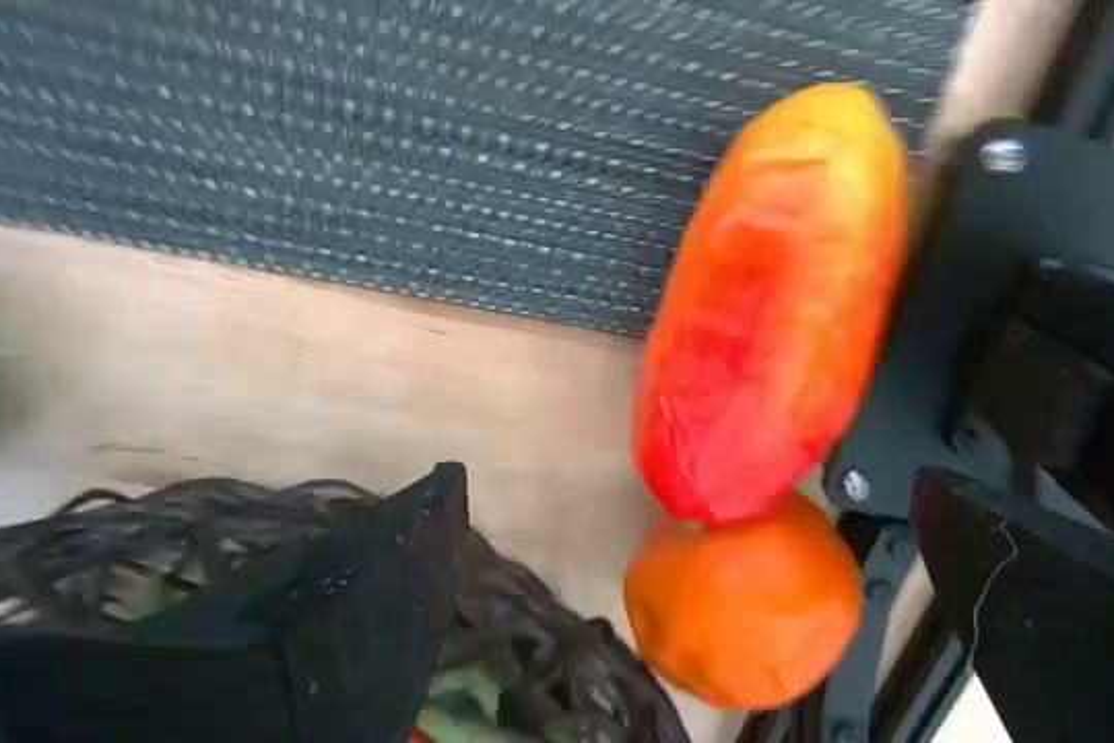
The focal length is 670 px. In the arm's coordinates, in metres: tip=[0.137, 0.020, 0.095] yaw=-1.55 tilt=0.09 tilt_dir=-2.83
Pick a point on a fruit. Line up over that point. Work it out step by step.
Fruit: at (778, 300)
Where the gripper would land: (673, 342)
Error right in the image ≈ 0.023 m
Error up in the image ≈ 0.013 m
Image right, in the arm's axes = (cos(yaw), sin(yaw)) = (cos(-1.55), sin(-1.55)) = (0.021, -1.000)
Image up, in the arm's axes = (-sin(yaw), cos(yaw)) = (1.000, 0.021)
Move = error right · image right + error up · image up = 0.023 · (0.021, -1.000) + 0.013 · (1.000, 0.021) = (0.013, -0.023) m
Target = tip + move = (0.137, 0.020) + (0.013, -0.023) = (0.150, -0.003) m
Length of the move = √(0.013² + (-0.023)²) = 0.026 m
Already lined up (within 0.02 m)? 0.026 ≥ 0.02, so no
